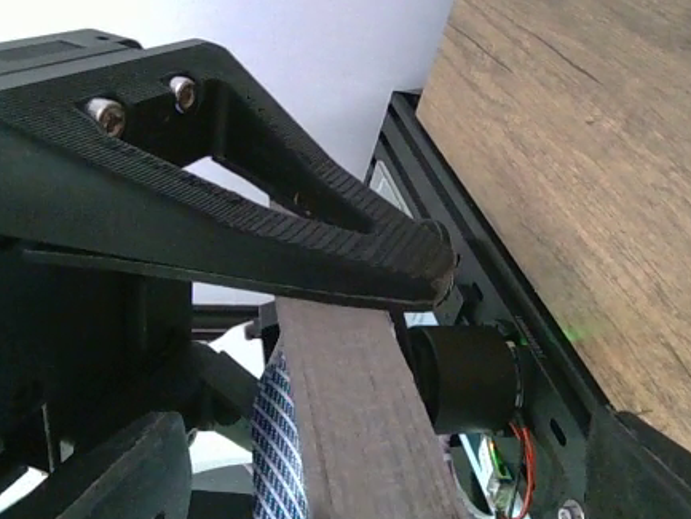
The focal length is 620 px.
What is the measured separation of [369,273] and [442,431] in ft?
0.88

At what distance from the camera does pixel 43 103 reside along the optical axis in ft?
0.32

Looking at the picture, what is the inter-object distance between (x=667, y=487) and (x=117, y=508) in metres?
0.06

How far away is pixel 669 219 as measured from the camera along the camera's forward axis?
0.27 meters

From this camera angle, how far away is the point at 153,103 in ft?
0.37

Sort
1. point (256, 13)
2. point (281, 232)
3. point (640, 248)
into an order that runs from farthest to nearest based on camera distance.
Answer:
point (256, 13), point (640, 248), point (281, 232)

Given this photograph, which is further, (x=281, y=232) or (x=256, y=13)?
(x=256, y=13)

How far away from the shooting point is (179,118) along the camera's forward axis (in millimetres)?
123

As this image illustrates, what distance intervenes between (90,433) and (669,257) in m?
0.24

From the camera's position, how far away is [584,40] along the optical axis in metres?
0.33

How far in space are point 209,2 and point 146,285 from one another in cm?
40.7

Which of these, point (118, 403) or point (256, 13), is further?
point (256, 13)

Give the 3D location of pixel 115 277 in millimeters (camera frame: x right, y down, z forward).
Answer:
(-52, 4, 145)

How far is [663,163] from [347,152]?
0.38 metres

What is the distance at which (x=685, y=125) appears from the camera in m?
0.27

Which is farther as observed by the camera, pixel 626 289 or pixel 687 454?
pixel 626 289

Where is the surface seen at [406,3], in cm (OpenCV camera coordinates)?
(5.3, -22.2, 52.8)

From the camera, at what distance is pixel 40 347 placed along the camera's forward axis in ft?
0.43

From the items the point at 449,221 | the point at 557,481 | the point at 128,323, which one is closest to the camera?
the point at 128,323

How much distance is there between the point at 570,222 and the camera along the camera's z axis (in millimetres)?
338

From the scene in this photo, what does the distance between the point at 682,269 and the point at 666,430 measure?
7.2 cm

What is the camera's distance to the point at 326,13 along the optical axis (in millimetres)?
519

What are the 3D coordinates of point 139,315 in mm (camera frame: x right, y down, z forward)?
(-50, 13, 156)
